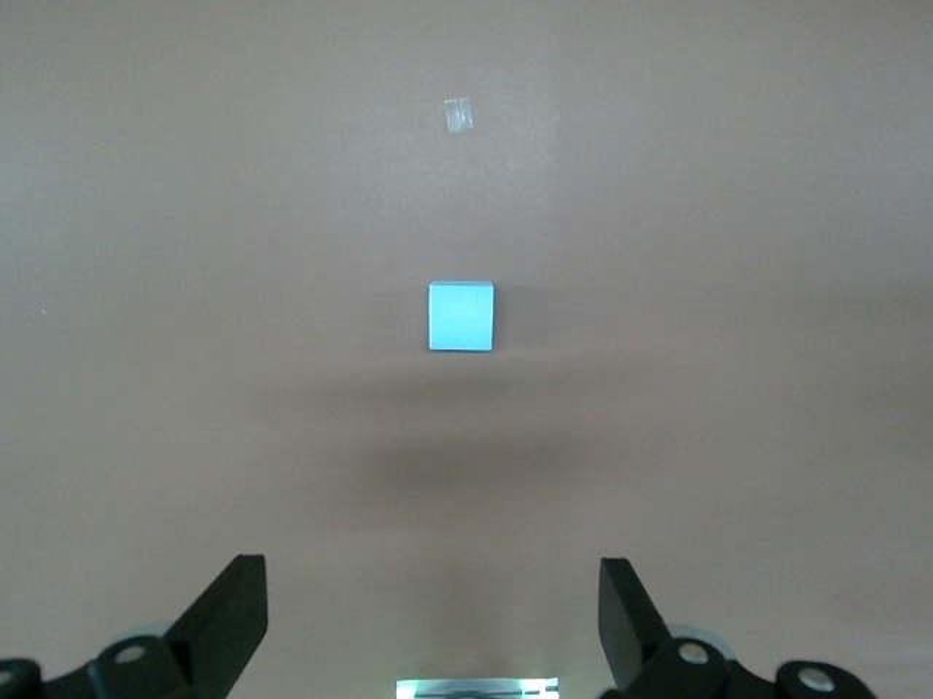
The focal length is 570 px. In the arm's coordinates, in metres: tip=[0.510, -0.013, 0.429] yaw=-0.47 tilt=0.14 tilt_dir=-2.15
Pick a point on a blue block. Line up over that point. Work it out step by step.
Blue block: pixel (461, 306)
Going straight down, the gripper lands at: (466, 331)
Gap right in the picture ≈ -0.004 m
Gap up in the picture ≈ 0.024 m
Picture right, in the arm's axes = (cos(yaw), sin(yaw)) = (cos(-0.47), sin(-0.47)) = (0.892, -0.453)
Picture up, in the arm's axes = (-sin(yaw), cos(yaw)) = (0.453, 0.892)
Move = gap right * picture right + gap up * picture up = -0.004 * (0.892, -0.453) + 0.024 * (0.453, 0.892) = (0.007, 0.023) m
New position = tip + move = (0.510, -0.013) + (0.007, 0.023) = (0.517, 0.010) m
Length of the move = sqrt(0.007^2 + 0.023^2) = 0.024 m
Lined up to begin with (within 0.02 m)? 0.024 >= 0.02, so no
